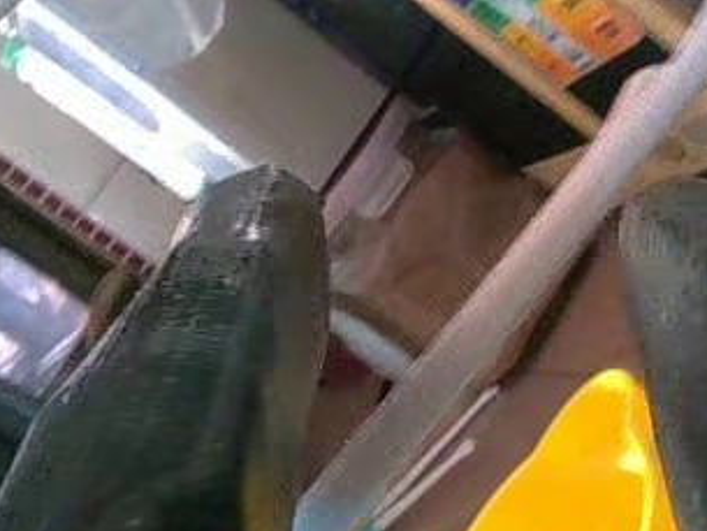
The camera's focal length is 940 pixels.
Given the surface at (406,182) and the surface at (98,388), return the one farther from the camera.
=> The surface at (406,182).
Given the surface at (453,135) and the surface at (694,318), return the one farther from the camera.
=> The surface at (453,135).
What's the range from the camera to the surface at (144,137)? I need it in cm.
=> 56.3 centimeters.
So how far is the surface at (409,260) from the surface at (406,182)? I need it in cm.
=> 4.3 centimeters.
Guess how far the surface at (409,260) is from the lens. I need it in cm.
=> 50.2 centimeters.
